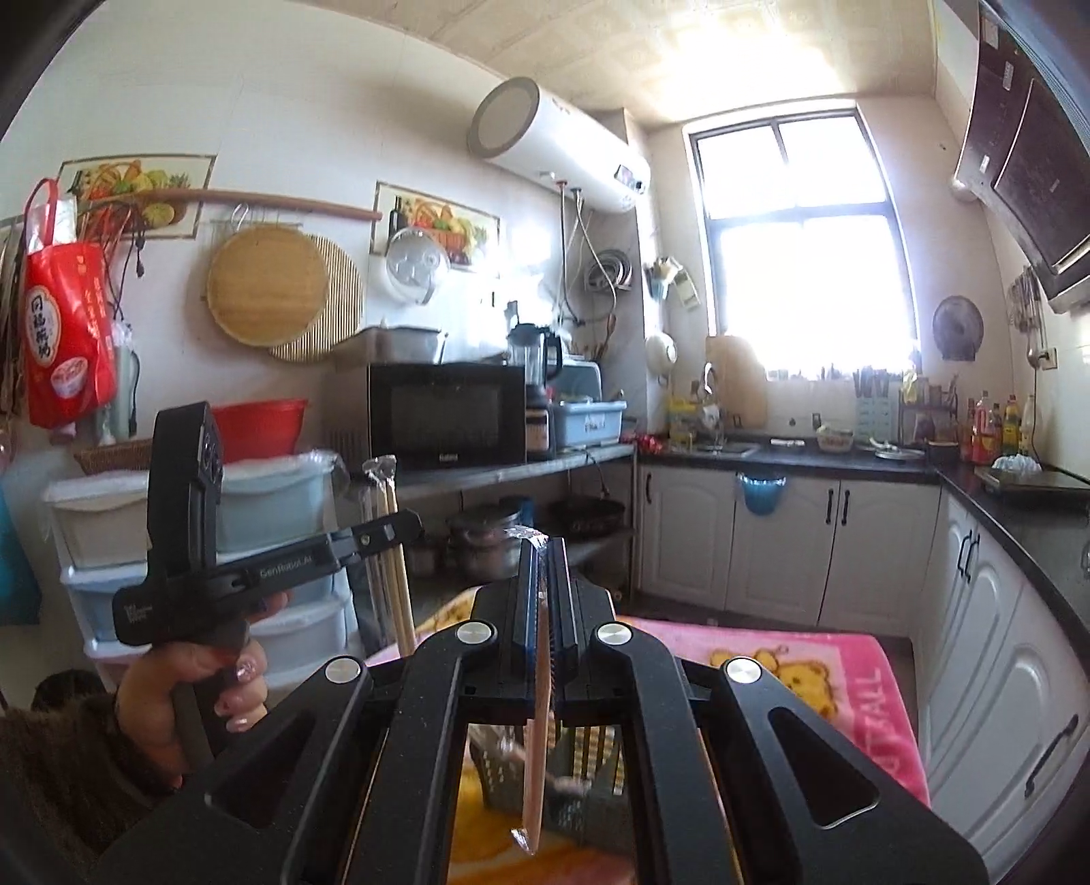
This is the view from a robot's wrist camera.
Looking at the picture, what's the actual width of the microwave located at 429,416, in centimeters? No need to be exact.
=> 25 cm.
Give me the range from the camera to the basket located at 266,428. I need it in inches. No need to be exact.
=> 29 in.
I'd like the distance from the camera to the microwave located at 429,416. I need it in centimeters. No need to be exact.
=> 95 cm.
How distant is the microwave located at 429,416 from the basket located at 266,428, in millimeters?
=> 379 mm.
